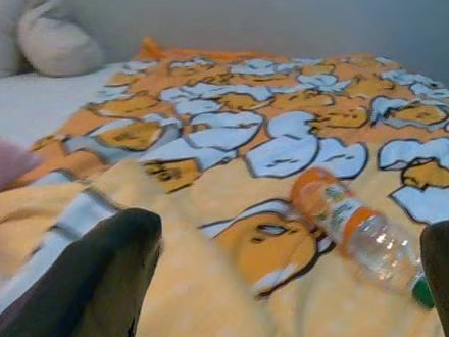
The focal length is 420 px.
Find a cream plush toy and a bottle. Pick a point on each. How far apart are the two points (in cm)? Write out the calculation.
Cream plush toy: pixel (15, 17), depth ~ 112.0 cm
Bottle: pixel (379, 244), depth ~ 39.6 cm
Difference across the image ~ 93.5 cm
Depth difference = 112.0 - 39.6 = 72.4 cm
Distance = sqrt(difference across the image**2 + depth difference**2) = sqrt(93.5**2 + 72.4**2) = 118.3 cm
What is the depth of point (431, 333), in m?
0.315
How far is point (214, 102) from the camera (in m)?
0.848
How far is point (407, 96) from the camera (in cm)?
86.1
